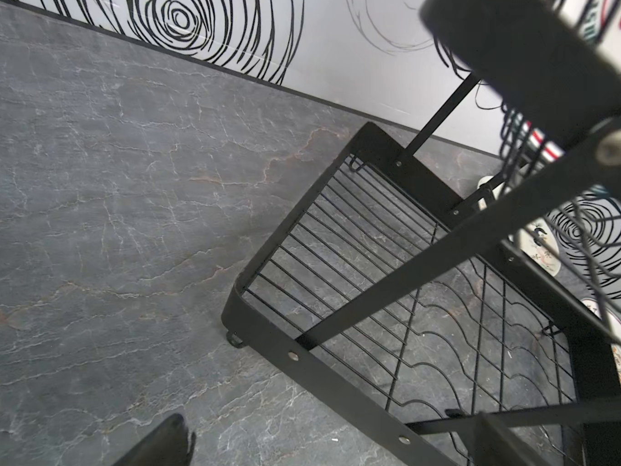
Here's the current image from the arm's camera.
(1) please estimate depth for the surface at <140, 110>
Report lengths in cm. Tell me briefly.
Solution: The estimated depth of the surface at <140, 110> from the camera is 32.9 cm.
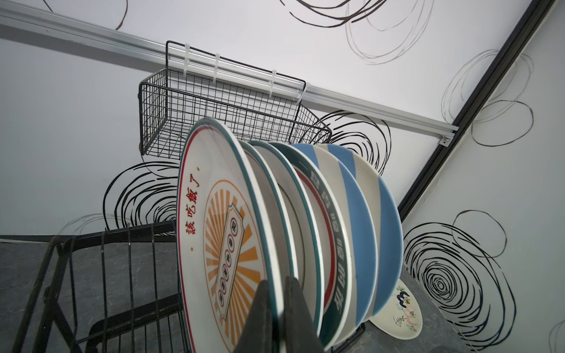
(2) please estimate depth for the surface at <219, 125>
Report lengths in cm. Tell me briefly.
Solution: The estimated depth of the surface at <219, 125> from the camera is 11.5 cm.
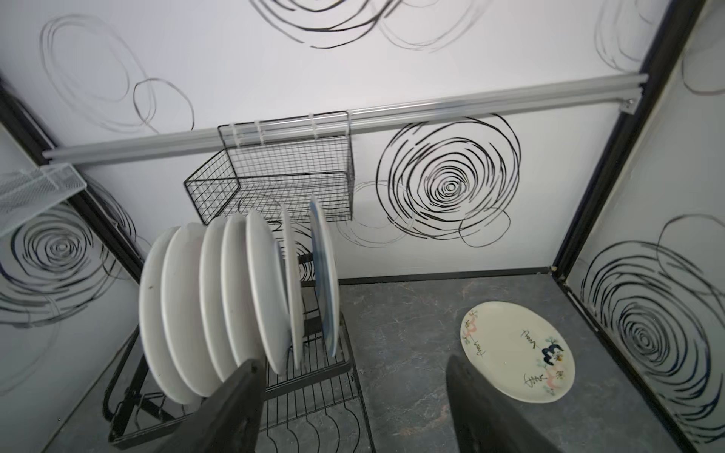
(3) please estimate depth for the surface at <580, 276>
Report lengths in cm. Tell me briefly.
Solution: The estimated depth of the surface at <580, 276> from the camera is 63.7 cm.
